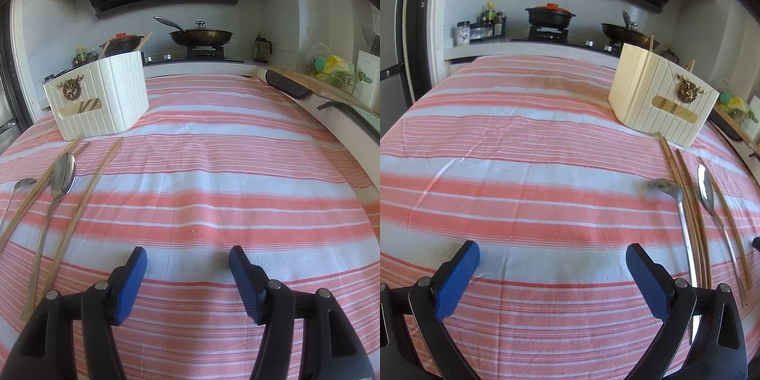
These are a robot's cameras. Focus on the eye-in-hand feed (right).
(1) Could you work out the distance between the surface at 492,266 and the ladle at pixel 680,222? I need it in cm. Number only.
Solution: 17.4
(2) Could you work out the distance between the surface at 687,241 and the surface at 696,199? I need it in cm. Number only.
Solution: 6.9
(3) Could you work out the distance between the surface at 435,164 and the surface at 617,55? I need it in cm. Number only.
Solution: 78.4
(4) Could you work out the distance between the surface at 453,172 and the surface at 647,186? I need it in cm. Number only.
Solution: 19.0
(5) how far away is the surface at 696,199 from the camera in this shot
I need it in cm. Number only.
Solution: 18.4
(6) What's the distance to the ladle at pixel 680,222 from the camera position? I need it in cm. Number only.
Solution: 15.9
